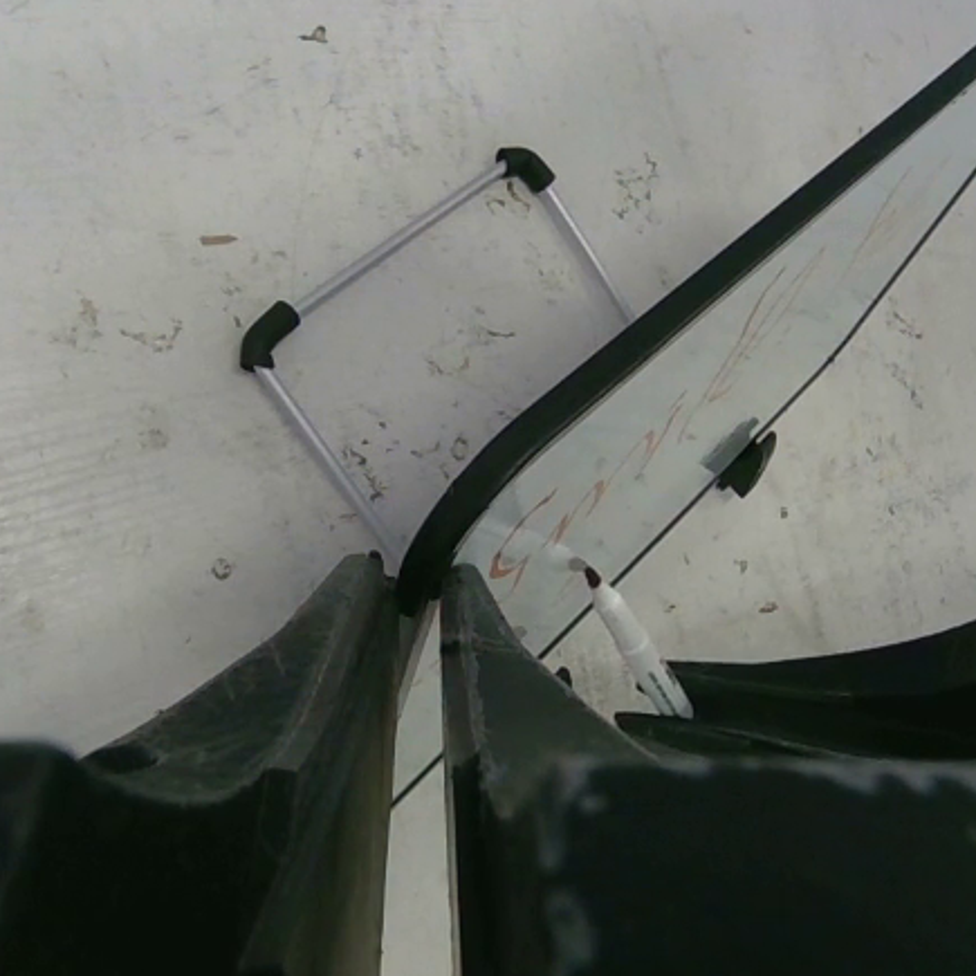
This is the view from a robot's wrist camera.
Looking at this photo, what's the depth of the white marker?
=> It's 298 mm away.
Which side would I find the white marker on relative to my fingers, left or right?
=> For the white marker, it's right.
